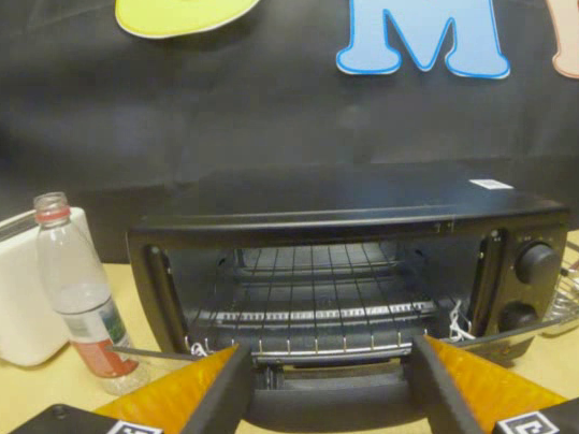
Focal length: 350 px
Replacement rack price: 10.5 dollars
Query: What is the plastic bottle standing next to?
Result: The plastic bottle is standing on the table between a white object and the black toaster oven.
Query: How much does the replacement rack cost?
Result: 10.5 dollars
Query: In three-dimensional space, how far apart are the black electric oven seen at column 514, row 232 and the point at column 362, row 101? Measure in centimetres. Return JSON.
Result: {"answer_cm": 41}
Query: Between the point at column 507, row 230 and the point at column 574, row 190, what's the distance? Measure in centimetres. Return JSON.
Result: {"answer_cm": 62}
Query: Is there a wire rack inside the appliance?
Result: Yes, a wire rack is visible inside it.
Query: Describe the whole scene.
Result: A black toaster oven with its door open sits on a light-coloured table, with a clear plastic bottle and a white object to its left. Behind it is a black backdrop with colourful cut-out letters, and two gripper fingers with orange pads reach in from the bottom of the view.
